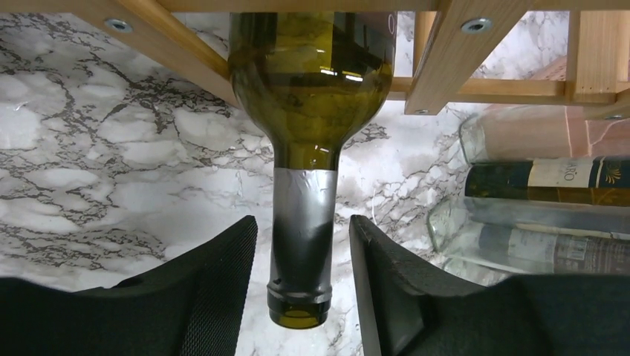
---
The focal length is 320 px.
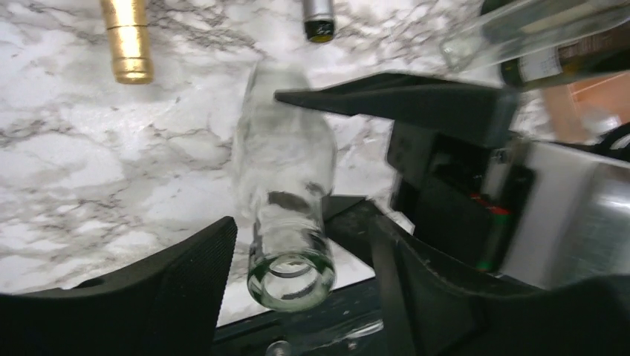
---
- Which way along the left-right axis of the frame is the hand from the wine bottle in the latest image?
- left
